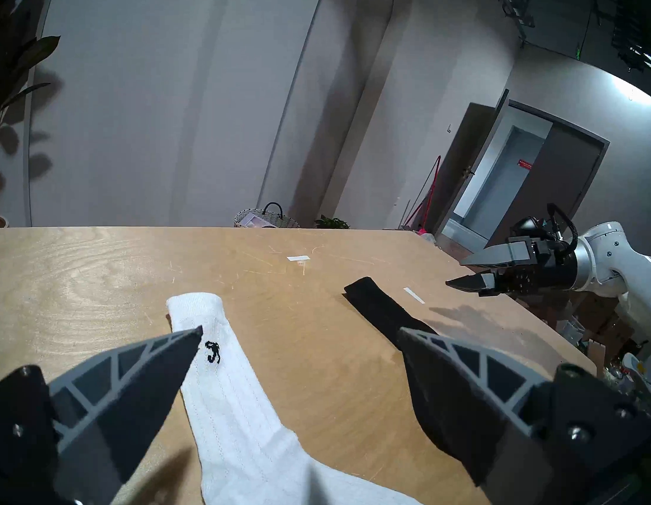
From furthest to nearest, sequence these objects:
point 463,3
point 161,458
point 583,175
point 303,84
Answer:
point 583,175 → point 463,3 → point 303,84 → point 161,458

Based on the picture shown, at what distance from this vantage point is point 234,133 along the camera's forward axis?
1.602 m

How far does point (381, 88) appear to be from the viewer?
2.095 meters

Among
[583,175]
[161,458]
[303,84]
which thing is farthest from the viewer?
[583,175]

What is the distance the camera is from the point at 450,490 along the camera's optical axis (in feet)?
0.713

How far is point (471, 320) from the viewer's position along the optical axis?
519 millimetres

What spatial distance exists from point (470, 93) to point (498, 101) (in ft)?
2.221

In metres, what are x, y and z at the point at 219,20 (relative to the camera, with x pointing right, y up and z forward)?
(-0.509, 1.149, 1.233)

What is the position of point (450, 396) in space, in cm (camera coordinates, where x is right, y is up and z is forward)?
(3.7, -4.3, 8.2)

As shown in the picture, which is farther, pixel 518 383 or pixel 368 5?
pixel 368 5

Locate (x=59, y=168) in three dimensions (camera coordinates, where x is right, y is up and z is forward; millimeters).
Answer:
(-1328, 425, 1180)

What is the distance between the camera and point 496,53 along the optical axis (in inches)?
126.08

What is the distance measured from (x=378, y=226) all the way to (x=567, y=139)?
110.56 inches

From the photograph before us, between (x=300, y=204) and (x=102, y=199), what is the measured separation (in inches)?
56.57

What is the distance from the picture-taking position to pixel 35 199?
45.63 inches

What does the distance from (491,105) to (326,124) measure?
2946 millimetres

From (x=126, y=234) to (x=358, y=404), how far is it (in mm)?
354

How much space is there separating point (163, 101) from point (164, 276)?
1.479m

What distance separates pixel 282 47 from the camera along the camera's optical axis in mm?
1486

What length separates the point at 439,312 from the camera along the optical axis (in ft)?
1.629

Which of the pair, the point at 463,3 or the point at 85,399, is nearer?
the point at 85,399

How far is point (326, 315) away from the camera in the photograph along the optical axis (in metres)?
0.372

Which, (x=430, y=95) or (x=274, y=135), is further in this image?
(x=430, y=95)
